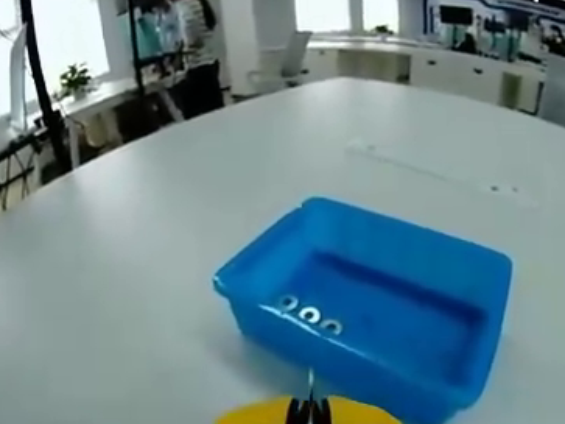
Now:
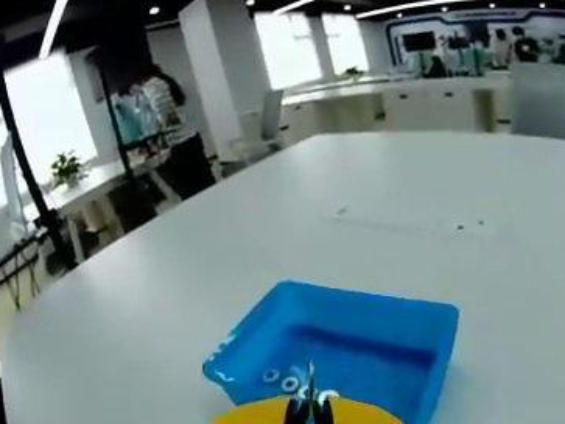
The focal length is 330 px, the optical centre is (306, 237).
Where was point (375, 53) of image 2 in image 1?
[408, 17]
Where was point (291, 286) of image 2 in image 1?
[323, 203]
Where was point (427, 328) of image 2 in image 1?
[475, 278]
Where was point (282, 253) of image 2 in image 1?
[304, 177]
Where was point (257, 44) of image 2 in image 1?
out of view
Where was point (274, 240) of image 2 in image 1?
[296, 164]
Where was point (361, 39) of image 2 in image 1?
[397, 1]
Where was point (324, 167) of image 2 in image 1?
[351, 106]
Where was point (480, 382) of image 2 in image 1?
[516, 348]
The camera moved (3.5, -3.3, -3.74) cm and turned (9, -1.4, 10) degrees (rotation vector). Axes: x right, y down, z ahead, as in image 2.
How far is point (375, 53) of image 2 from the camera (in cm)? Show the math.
In image 1: (408, 17)
Lens distortion: too large to triangulate
Depth by eye ≈ 541.4 cm
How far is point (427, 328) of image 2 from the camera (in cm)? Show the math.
In image 1: (475, 278)
Lens distortion: too large to triangulate
Depth by eye ≈ 24.4 cm
